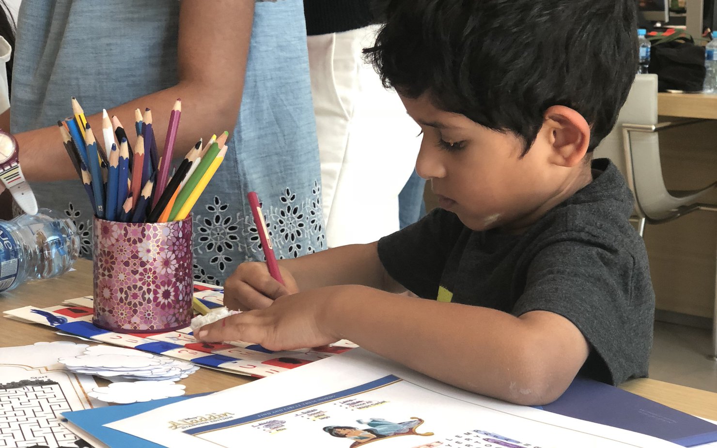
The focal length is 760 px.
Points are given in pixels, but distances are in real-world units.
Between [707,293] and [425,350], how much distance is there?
281 centimetres

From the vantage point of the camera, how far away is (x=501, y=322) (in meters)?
0.57

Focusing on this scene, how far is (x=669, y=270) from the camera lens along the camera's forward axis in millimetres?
3115

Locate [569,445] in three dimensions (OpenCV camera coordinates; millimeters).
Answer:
(134, 141, 482)

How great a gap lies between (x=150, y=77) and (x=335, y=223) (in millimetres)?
574

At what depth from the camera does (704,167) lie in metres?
2.98

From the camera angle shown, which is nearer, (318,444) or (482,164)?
(318,444)

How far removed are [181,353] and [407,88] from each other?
33 cm

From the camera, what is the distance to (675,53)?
2848mm

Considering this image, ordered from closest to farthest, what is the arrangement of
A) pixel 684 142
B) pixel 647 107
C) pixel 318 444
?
pixel 318 444 → pixel 647 107 → pixel 684 142

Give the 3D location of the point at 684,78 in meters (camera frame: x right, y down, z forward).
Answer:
(1.20, -0.54, 2.80)

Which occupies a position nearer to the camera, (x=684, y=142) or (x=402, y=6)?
(x=402, y=6)

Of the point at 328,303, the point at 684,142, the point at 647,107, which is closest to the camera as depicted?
the point at 328,303

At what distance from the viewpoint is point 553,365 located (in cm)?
55

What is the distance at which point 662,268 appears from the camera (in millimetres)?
3135

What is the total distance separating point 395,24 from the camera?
29.2 inches

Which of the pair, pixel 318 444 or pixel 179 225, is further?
pixel 179 225

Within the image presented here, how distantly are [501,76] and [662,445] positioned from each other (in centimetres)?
35

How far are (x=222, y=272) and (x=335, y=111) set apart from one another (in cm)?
52

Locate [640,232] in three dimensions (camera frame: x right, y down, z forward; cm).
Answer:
(102, 3, 275)

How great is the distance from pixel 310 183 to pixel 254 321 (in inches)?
18.1

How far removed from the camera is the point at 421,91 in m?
0.73

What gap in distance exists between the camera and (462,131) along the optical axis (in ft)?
2.31
